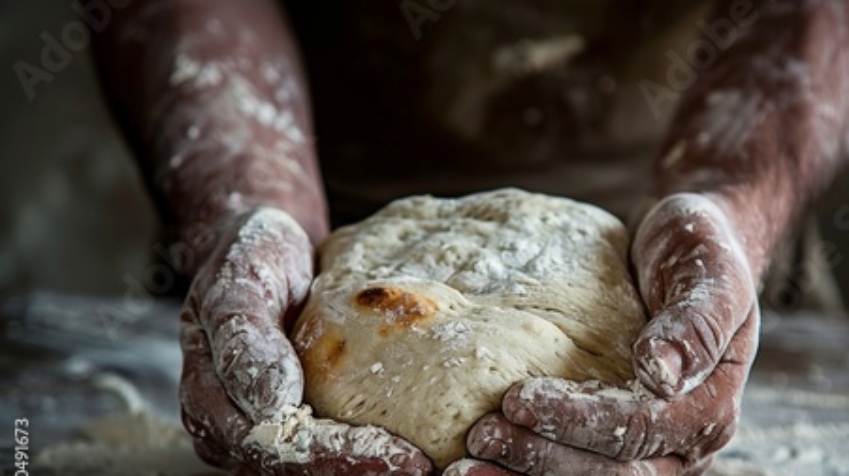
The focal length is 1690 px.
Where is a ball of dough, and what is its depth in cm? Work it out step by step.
Location: (464, 309)
Edge pixels: (302, 358), (625, 264)
Size in the image = √((625 − 302)² + (358 − 264)²) = 336 px
Real size ≈ 14.5 cm
Depth = focal length × real size ÷ size in the image = 1690 × 14.5 ÷ 336 = 72.9 cm
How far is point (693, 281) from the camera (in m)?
0.706
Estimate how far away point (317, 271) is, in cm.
79.4
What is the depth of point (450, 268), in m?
0.759
